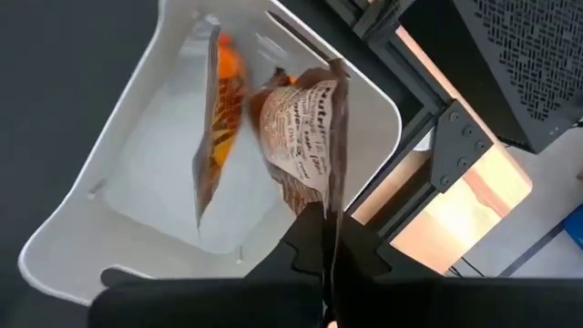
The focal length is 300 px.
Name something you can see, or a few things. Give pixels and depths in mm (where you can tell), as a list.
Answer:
- brown packet [305, 137]
- white tray [108, 227]: 213 mm

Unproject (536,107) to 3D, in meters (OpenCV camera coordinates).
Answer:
(0.507, -0.118, 0.605)

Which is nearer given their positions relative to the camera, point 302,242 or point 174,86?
point 302,242

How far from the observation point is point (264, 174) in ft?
0.792

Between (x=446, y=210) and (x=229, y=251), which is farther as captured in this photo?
(x=446, y=210)

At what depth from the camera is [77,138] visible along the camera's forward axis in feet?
0.686

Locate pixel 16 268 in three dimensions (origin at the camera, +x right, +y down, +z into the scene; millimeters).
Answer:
(-223, 84, 238)

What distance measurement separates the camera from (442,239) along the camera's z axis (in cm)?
31.6

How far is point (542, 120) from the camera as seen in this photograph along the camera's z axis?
619 mm

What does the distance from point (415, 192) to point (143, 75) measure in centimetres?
23.6

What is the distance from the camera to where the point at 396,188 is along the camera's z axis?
0.899ft

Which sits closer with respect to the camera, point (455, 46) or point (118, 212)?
point (118, 212)

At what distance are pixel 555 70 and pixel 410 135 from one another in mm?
569

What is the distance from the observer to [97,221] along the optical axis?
20.6 cm

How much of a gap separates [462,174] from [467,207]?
7.0 centimetres

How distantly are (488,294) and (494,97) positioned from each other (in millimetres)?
707

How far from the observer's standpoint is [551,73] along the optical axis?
0.582 meters

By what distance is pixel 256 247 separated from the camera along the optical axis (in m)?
0.253
